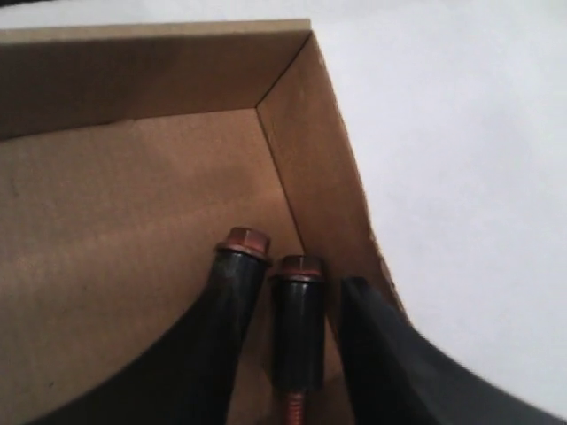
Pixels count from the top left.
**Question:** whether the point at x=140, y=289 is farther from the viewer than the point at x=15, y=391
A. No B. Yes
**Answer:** B.

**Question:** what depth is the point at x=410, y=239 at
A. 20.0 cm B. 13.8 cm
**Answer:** A.

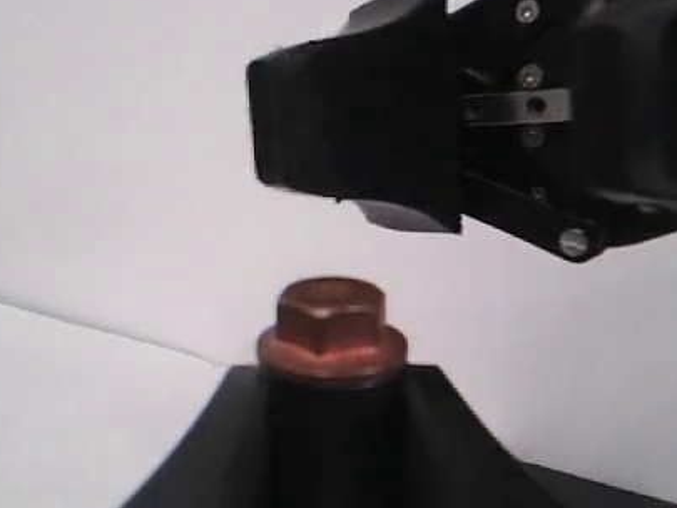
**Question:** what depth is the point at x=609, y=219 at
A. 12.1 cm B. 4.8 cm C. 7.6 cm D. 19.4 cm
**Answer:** D.

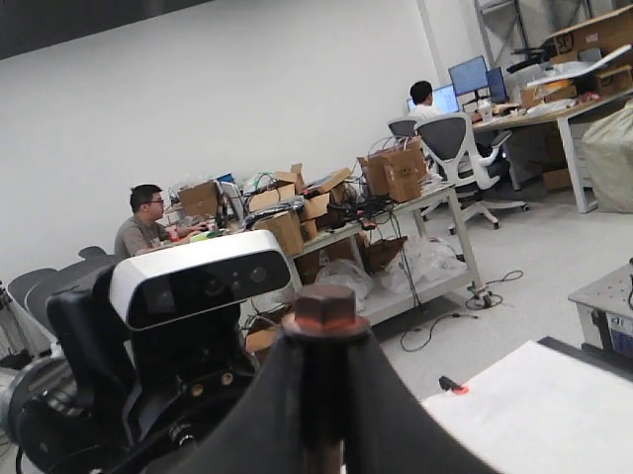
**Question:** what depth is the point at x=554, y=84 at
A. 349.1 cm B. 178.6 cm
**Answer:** A.

